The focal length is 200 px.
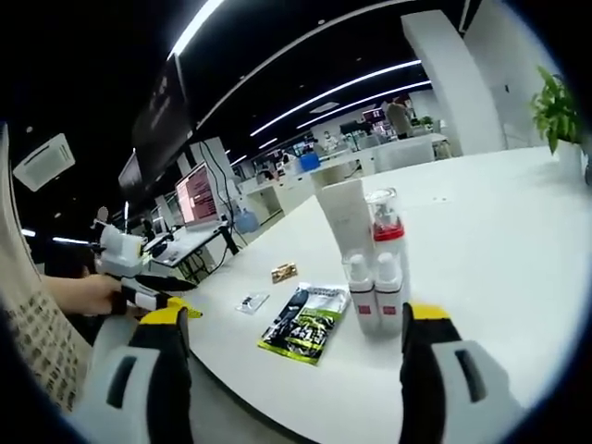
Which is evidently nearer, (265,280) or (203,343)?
(203,343)

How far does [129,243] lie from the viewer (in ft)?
0.693

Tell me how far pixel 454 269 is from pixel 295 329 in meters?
0.275

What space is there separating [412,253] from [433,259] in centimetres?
4.9

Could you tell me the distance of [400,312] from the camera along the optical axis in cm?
17.4

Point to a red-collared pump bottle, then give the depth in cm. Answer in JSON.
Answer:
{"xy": [387, 231], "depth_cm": 19.5}

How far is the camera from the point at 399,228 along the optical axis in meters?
0.190

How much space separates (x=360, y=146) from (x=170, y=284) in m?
4.030

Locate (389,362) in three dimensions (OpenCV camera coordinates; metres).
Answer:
(0.109, 0.162, 0.158)

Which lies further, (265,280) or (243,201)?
(243,201)

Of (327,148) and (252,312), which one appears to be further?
(327,148)

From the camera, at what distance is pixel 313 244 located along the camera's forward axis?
0.547 metres

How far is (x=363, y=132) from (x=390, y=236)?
4.900m

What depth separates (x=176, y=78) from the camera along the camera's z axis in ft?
1.303

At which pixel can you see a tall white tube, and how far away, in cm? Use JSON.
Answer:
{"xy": [347, 217], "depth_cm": 22.5}

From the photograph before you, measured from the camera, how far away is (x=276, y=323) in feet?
0.975

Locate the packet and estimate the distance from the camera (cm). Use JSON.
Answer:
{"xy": [307, 322], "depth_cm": 27.2}

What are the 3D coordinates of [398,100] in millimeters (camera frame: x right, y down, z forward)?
(2753, -3201, 3875)

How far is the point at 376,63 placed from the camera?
2830 millimetres

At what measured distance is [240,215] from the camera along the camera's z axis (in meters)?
3.670
